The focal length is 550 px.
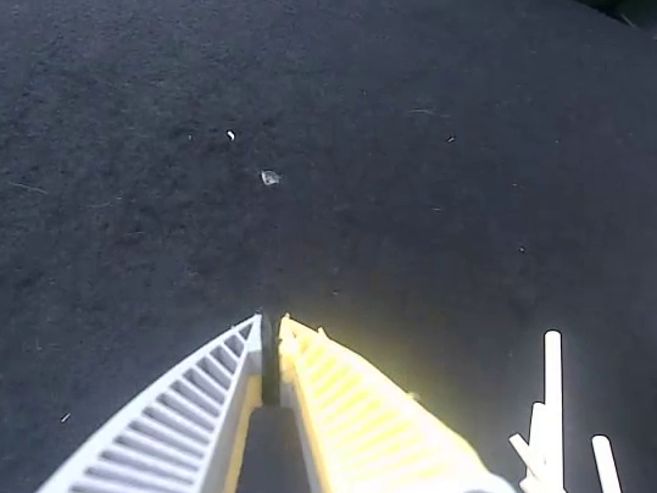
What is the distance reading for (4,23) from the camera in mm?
268

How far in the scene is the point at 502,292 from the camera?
0.234 meters

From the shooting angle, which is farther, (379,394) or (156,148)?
(156,148)

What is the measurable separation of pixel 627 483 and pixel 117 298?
19.5 cm

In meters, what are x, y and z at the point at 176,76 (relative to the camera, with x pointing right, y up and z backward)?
(-0.074, 0.082, -0.269)

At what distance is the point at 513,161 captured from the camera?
0.279m

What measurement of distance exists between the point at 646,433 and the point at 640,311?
5.5 cm

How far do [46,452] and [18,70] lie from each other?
174 millimetres

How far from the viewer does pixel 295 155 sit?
0.256 metres

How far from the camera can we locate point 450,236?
0.807 feet

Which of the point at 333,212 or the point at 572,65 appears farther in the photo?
the point at 572,65

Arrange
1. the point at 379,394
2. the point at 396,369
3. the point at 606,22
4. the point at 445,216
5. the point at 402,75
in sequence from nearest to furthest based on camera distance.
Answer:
the point at 379,394 < the point at 396,369 < the point at 445,216 < the point at 402,75 < the point at 606,22

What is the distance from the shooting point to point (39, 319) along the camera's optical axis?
0.192 m

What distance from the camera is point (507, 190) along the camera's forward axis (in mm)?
267

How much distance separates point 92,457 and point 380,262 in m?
0.160

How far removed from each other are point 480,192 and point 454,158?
2.3 cm

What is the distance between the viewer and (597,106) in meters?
0.316

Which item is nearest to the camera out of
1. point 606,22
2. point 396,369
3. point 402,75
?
point 396,369

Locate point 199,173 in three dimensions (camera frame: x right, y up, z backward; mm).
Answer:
(-56, 31, -240)

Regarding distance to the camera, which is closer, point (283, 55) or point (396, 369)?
point (396, 369)

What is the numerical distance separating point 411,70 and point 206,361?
0.238 m

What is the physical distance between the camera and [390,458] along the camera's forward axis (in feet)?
0.290

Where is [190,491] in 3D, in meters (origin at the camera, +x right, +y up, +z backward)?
(-0.020, -0.035, -0.080)
